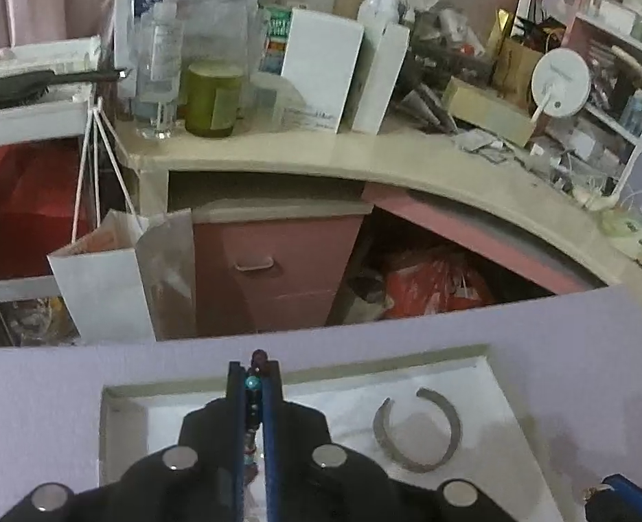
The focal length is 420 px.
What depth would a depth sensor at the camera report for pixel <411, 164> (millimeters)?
Close to 666mm.

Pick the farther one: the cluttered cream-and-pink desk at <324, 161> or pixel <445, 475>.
The cluttered cream-and-pink desk at <324, 161> is more distant.

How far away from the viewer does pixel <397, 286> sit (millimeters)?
Its depth is about 1022mm.

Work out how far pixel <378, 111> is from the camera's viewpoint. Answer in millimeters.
Approximately 684mm.

